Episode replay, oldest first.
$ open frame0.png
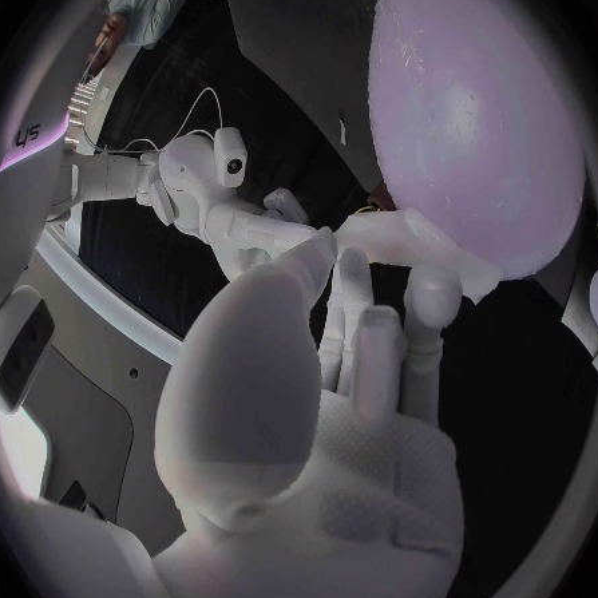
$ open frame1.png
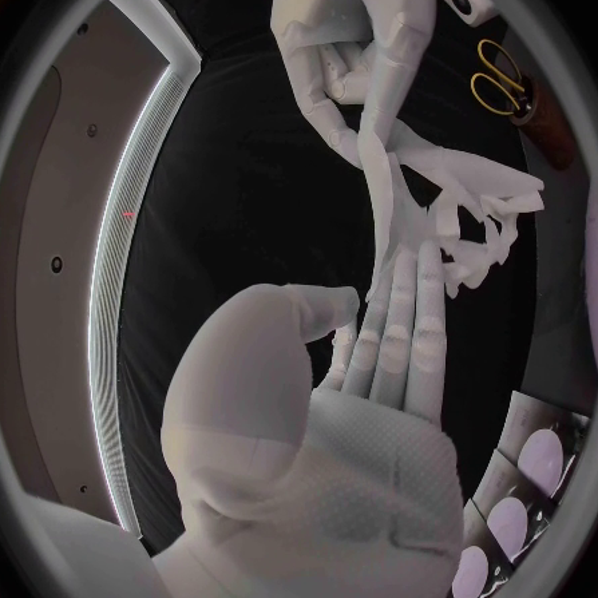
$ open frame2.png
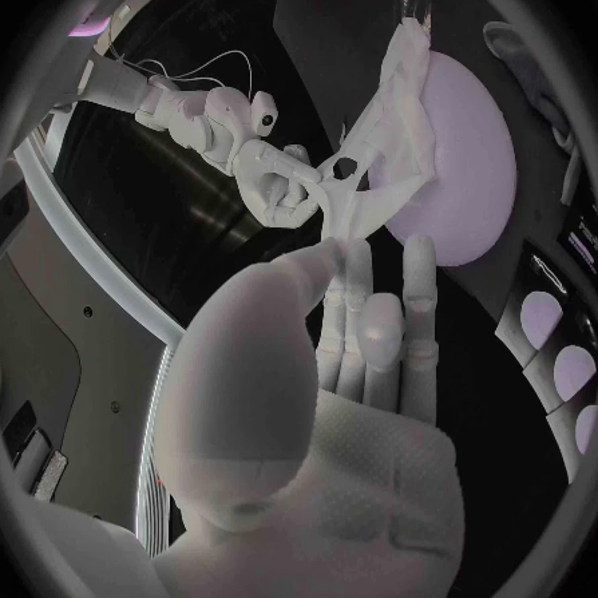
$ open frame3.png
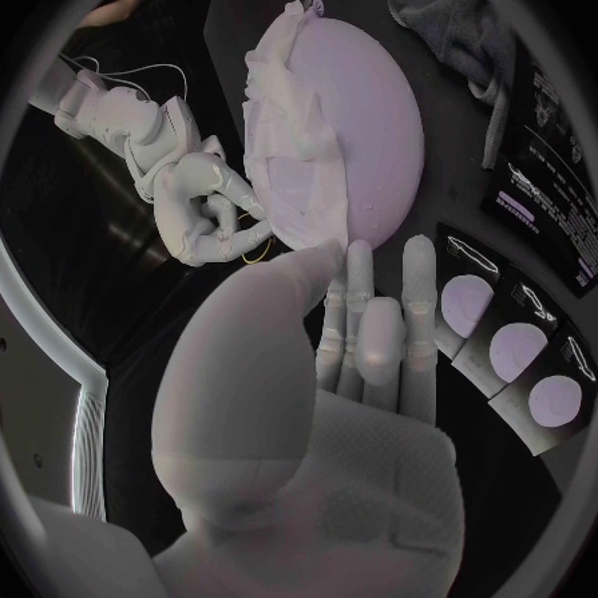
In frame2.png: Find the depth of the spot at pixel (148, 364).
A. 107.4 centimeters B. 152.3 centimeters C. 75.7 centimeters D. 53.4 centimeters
A
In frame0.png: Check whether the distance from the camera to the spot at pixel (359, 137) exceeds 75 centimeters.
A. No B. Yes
A
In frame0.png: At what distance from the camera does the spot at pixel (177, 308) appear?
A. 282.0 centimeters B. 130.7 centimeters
B
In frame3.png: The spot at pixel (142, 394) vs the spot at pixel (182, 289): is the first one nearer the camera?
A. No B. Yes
B
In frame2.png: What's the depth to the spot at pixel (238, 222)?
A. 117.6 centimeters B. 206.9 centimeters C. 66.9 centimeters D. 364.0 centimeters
A
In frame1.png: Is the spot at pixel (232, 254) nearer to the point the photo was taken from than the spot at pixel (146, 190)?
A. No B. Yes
B
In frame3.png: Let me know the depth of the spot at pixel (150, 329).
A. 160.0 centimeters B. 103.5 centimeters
B
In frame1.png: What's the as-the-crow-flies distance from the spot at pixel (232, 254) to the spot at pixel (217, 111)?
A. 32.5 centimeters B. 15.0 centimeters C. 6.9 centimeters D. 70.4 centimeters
D
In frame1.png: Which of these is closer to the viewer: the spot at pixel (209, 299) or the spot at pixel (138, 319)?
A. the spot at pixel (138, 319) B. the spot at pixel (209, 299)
B
